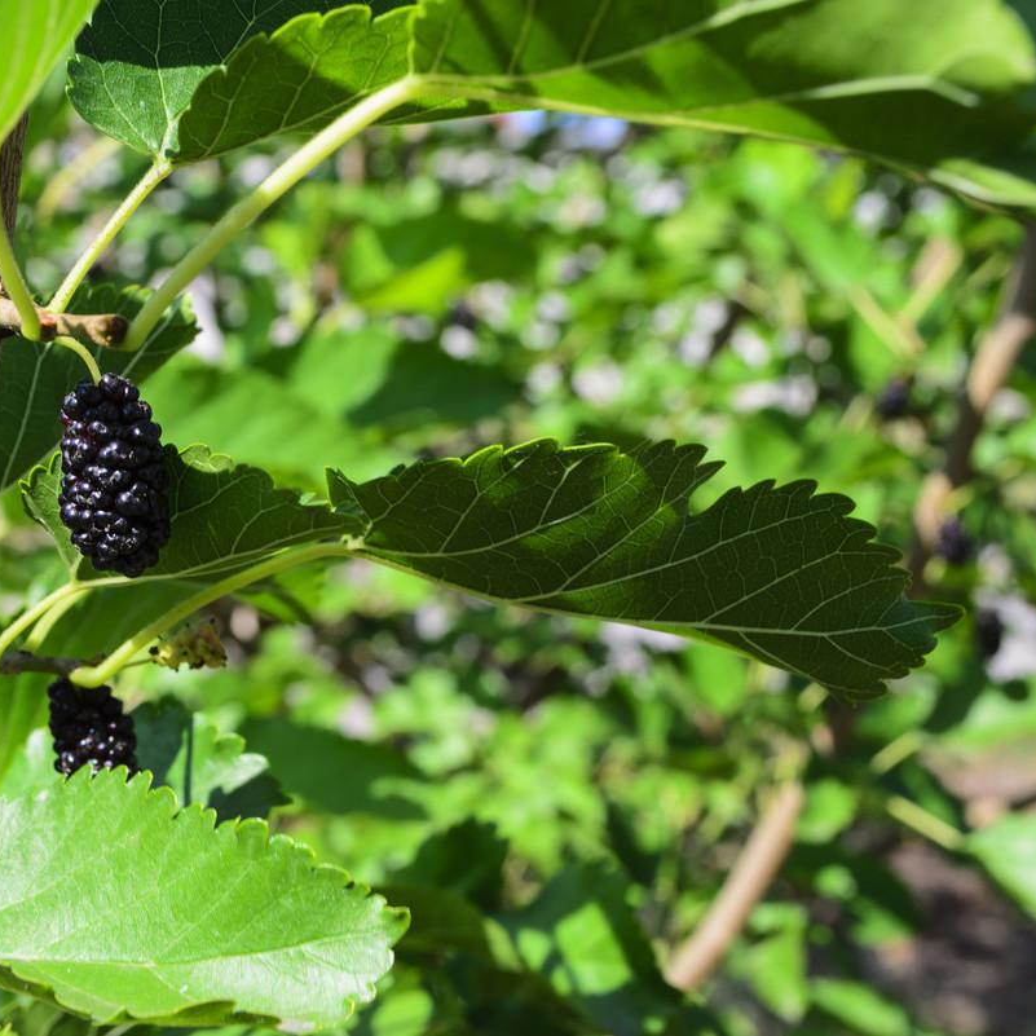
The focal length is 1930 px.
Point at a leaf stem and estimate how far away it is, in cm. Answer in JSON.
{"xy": [272, 194], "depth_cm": 21.2}
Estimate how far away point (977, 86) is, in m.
0.182
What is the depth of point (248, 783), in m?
0.274
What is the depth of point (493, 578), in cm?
23.1
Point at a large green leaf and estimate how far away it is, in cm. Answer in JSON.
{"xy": [656, 552], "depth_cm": 22.4}
